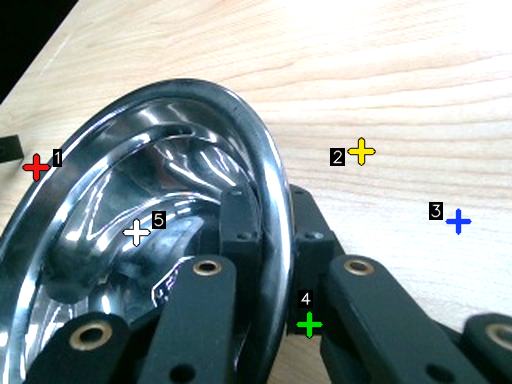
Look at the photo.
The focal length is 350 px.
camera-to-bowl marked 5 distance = 16.8 cm
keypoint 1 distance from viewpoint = 30.9 cm
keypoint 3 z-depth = 11.9 cm
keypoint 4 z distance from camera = 8.2 cm
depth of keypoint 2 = 15.1 cm
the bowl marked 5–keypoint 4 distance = 11.2 cm
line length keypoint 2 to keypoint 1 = 29.5 cm
